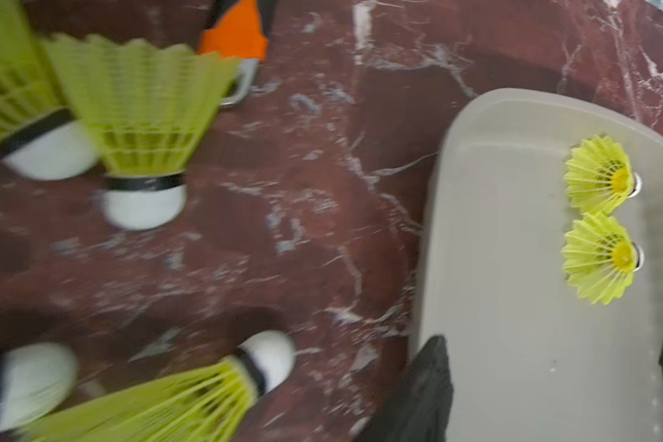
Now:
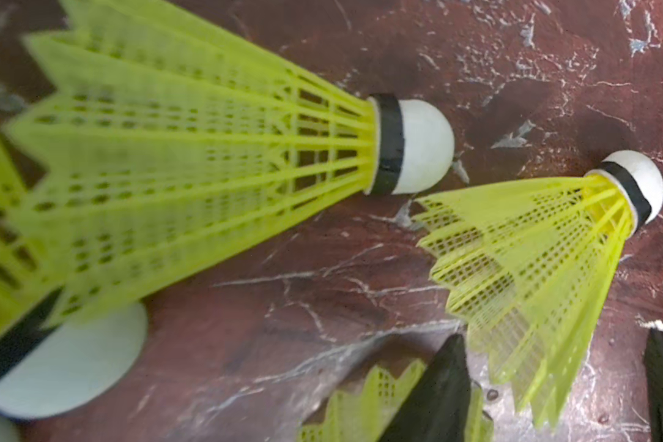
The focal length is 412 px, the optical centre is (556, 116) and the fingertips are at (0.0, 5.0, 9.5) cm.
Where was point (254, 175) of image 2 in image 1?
out of view
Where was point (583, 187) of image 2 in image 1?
[186, 382]
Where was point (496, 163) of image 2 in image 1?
[137, 371]
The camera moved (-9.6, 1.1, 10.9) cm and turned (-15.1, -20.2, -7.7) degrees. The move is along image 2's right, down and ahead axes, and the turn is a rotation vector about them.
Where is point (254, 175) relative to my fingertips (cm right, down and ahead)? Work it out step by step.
Match in image 1: out of view, so can't triangulate
Depth by eye ≈ 8.7 cm
Right of the camera = (x − centre x) × depth ÷ focal length = (254 − 556) × 8.7 ÷ 412 = -6.4 cm
Down from the camera = (y − centre y) × depth ÷ focal length = (175 − 116) × 8.7 ÷ 412 = 1.2 cm
Offset = (right, down, depth) − fingertips = (-6.4, 1.2, 8.7) − (0.0, 5.0, 9.5) = (-6.4, -3.8, -0.8) cm
Between the fingers? no
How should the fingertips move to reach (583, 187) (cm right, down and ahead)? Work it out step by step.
Match in image 1: (186, 382)
Lens distortion: small
Without the rotation = (186, 382) rotated by (15.1, 20.2, 7.7) degrees = (397, 185)
Disparity in x = 397 − 583 = -186 px
Pixels from centre = 397 − 556 = -159 px
Depth = (focal length × move right − pixels from centre × move ahead) ÷ disparity = (412 × (-9.6) − (-159) × 10.9) ÷ (-186) = (-3955.2 − (-1733.1)) ÷ (-186) = -2222.1 ÷ (-186) = 11.9 cm
Right of the camera ≈ 0.8 cm
Down from the camera ≈ 1.9 cm
Offset = (right, down, depth) − fingertips = (0.8, 1.9, 11.9) − (0.0, 5.0, 9.5) = (0.8, -3.1, 2.4) cm
Between the fingers? no
